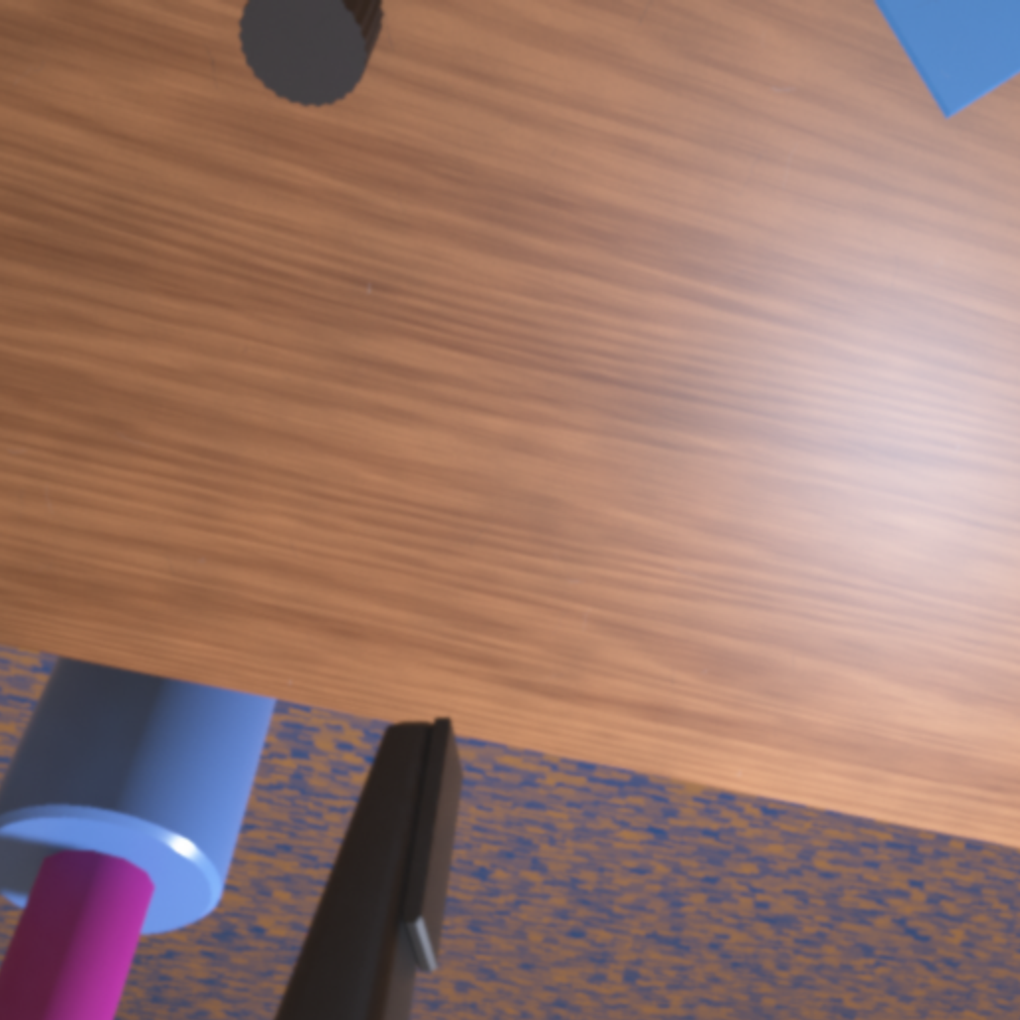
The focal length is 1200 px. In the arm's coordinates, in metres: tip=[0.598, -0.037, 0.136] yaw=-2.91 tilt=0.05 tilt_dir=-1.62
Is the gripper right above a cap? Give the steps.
Cap: at (309, 46)
Where the gripper would land: (702, 58)
Error right in the image ≈ -0.076 m
Error up in the image ≈ 0.012 m
Image right, in the arm's axes = (cos(yaw), sin(yaw)) = (cos(-2.91), sin(-2.91)) = (-0.973, -0.230)
Image up, in the arm's axes = (-sin(yaw), cos(yaw)) = (0.230, -0.973)
Move = error right × image right + error up × image up = -0.076 × (-0.973, -0.230) + 0.012 × (0.230, -0.973) = (0.077, 0.006) m
Goal = tip + move = (0.598, -0.037) + (0.077, 0.006) = (0.675, -0.031) m
Distance to move = √(0.077² + 0.006²) = 0.077 m
Lined up (within 0.02 m)? 0.077 ≥ 0.02, so no
